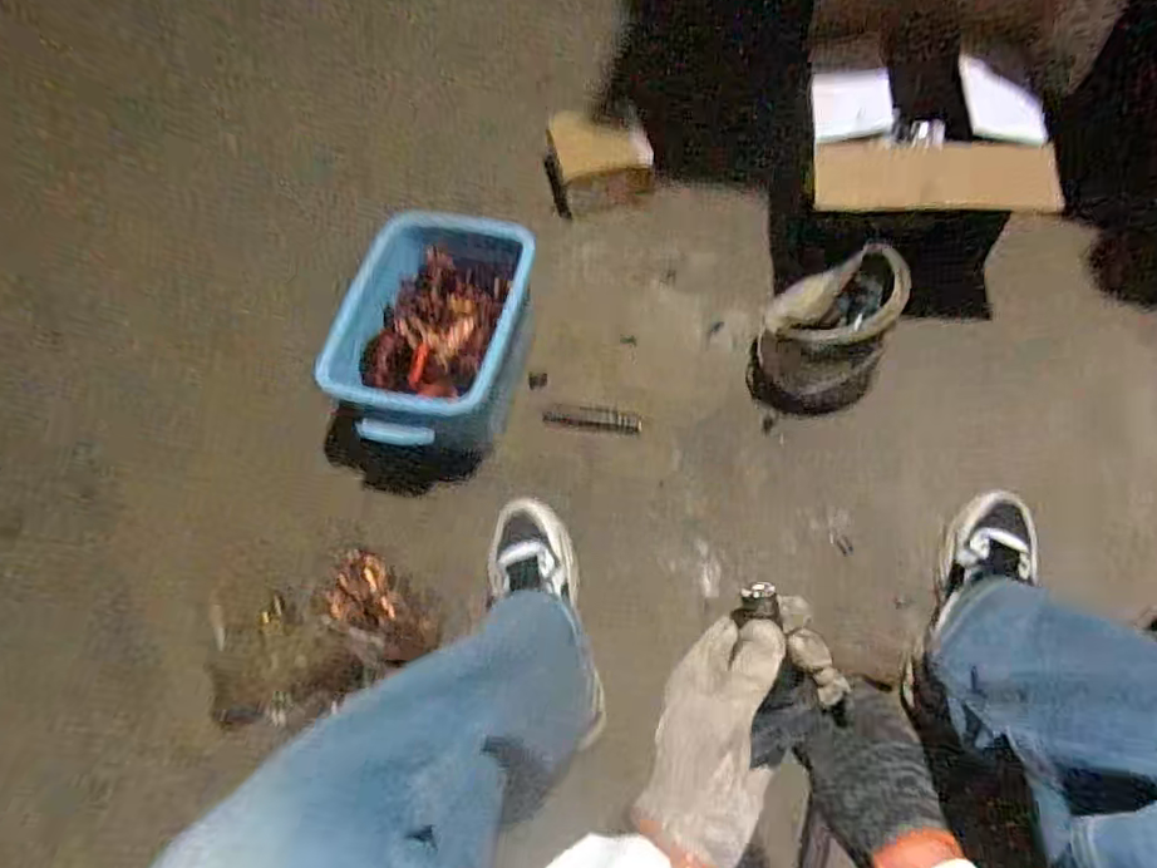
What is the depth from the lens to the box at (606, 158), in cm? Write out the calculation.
Edge pixels: (544, 164), (654, 164)
True size parallel to the image plane ≈ 16.5 cm
Apparent size = 654 - 544 = 110 px
Focal length ≈ 720 px
Depth = focal length × true size / apparent size = 720 × 16.5 / 110 = 108.0 cm
